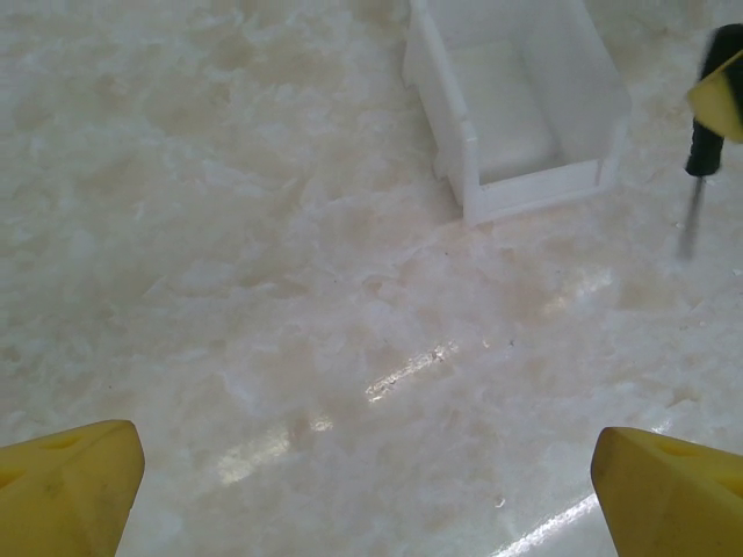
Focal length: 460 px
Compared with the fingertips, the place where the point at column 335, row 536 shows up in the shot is lower.
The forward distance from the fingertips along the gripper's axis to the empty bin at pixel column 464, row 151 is 23.7 centimetres.
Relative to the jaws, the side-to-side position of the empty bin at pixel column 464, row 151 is 6.4 centimetres right.
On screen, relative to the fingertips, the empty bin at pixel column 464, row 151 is higher.
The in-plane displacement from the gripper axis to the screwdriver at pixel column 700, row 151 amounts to 17.6 centimetres right and 2.9 centimetres up.
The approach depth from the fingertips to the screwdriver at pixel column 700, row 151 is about 17.7 centimetres.
